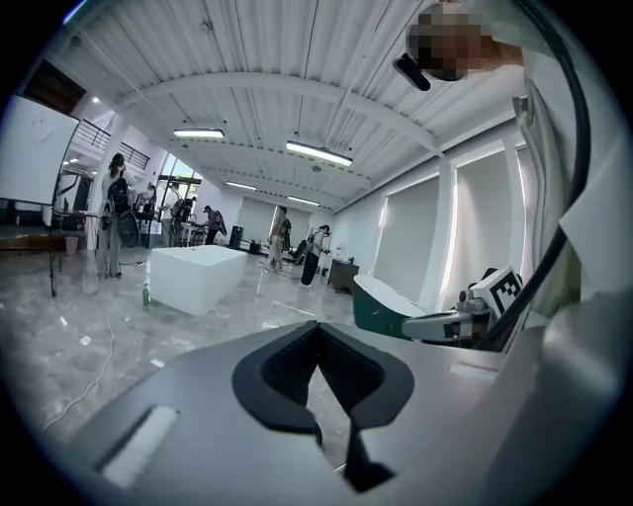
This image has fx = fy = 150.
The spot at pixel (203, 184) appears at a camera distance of 409 centimeters.
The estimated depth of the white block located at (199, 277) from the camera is 124 centimeters.
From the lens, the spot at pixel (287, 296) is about 255 centimeters away.
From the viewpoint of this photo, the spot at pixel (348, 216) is 480 centimeters away.
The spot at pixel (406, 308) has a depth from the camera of 155 centimeters.
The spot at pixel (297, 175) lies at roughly 401 centimeters from the camera.
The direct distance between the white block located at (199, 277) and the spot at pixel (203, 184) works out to 458 centimeters.
